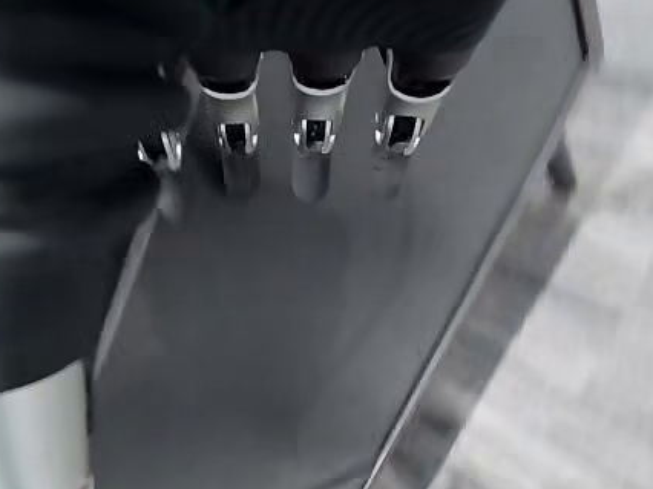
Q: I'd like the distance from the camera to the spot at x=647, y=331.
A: About 58.6 centimetres.
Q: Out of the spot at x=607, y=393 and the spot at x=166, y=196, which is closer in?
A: The spot at x=166, y=196.
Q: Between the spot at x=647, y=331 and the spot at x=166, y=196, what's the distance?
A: About 60.3 centimetres.
